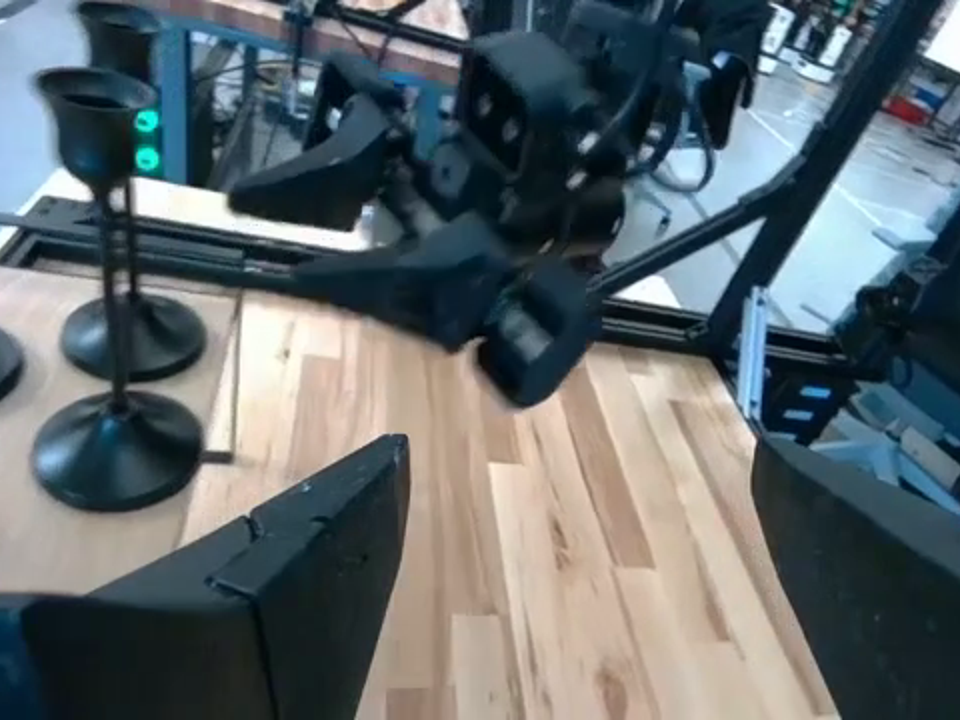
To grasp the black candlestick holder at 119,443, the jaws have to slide left.
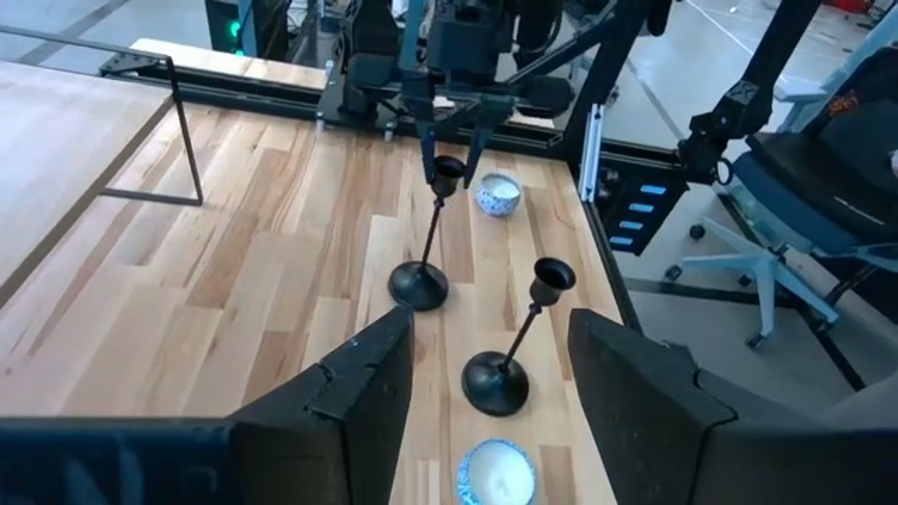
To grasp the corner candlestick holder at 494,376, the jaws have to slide right.
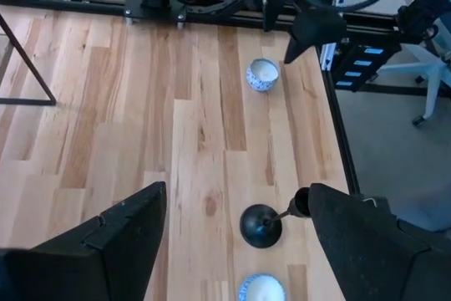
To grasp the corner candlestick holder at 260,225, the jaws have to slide right.
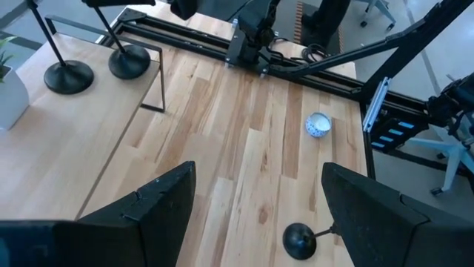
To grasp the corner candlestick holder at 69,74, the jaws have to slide left.
